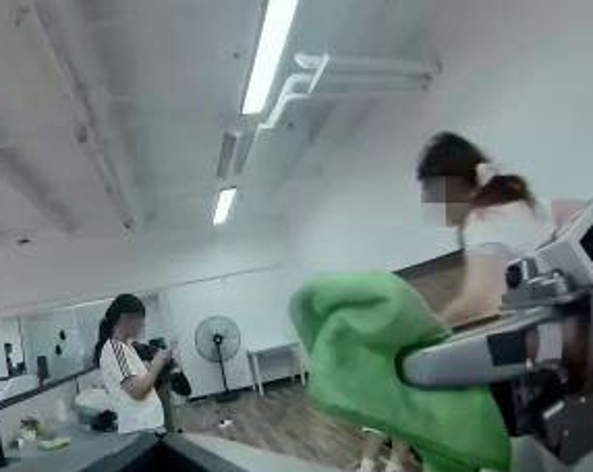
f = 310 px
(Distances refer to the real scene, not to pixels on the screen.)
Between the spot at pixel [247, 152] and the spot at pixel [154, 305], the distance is 3.46 m.
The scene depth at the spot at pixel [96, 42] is 1.94 m.
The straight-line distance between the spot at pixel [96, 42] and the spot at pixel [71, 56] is 0.23 m.
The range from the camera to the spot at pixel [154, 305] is 5.05 m.
